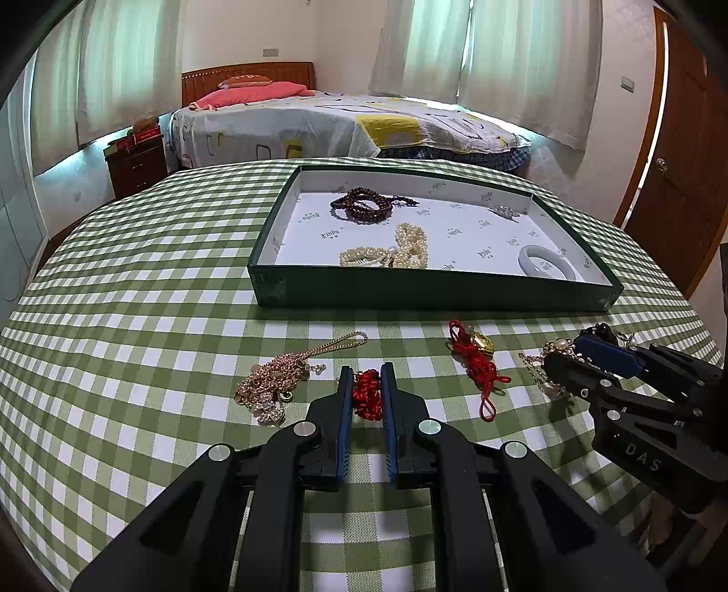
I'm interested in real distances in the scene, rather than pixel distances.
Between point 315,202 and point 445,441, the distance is 289 millimetres.
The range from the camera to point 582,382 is 115 millimetres.
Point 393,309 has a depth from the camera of 191 millimetres.
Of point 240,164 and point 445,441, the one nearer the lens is point 445,441.
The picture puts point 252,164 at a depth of 413 millimetres.
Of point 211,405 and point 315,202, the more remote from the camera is point 315,202.
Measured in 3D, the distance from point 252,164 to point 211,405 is 429 millimetres.
